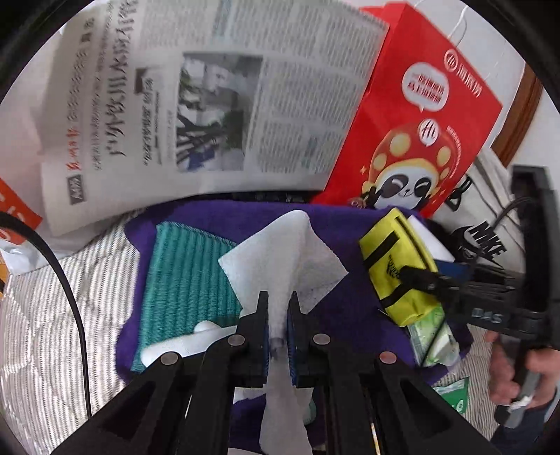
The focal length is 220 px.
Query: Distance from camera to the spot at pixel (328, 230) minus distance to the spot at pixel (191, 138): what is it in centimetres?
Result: About 8.7 cm.
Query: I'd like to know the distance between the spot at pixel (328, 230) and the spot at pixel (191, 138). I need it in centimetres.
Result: About 16.9 cm.
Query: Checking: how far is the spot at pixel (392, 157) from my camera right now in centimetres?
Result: About 20.2 cm.
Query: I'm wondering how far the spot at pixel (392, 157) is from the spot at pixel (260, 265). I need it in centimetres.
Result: About 19.2 cm.
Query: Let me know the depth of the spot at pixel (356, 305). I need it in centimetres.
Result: About 19.9 cm.
